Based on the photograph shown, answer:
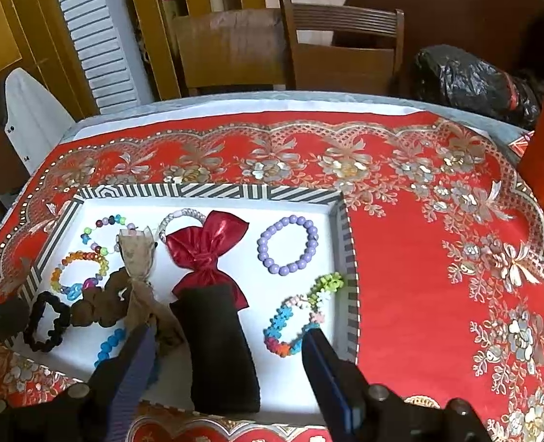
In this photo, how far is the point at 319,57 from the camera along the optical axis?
2.646ft

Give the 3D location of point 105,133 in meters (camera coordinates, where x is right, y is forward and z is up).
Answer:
(-0.321, 0.507, 0.184)

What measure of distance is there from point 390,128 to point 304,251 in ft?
1.05

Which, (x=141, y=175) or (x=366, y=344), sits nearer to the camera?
(x=366, y=344)

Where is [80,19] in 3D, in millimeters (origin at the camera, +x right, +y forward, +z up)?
(-634, 724, 766)

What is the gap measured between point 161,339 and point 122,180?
10.43 inches

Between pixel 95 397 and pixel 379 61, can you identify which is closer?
pixel 95 397

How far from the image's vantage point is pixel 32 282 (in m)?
0.24

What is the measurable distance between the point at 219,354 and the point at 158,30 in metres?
1.05

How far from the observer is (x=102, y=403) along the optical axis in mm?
63

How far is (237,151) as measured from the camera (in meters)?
0.43

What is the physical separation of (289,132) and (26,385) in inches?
19.61

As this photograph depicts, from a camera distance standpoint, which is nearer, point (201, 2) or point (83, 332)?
point (83, 332)

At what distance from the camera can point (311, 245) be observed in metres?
0.30

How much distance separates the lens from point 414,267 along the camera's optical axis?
0.964 ft

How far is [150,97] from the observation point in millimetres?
1155

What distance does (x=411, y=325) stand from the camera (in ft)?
0.82

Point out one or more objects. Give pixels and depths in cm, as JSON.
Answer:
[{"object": "black pouch", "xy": [221, 351], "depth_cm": 20.5}]
